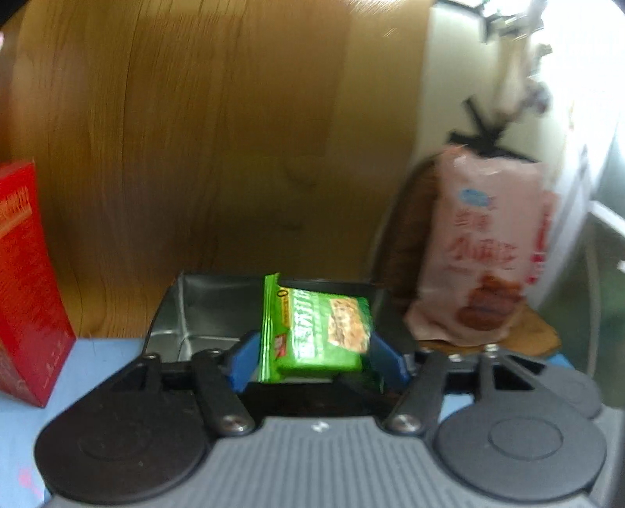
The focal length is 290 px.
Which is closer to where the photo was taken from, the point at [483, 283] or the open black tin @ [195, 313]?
the open black tin @ [195, 313]
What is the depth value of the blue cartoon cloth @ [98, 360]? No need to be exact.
approximately 229 millimetres
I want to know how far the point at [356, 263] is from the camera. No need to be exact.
approximately 341 millimetres
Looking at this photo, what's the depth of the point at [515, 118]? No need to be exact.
approximately 264 millimetres
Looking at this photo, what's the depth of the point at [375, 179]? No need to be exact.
approximately 269 millimetres
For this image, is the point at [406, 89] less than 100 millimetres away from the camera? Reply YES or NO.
NO
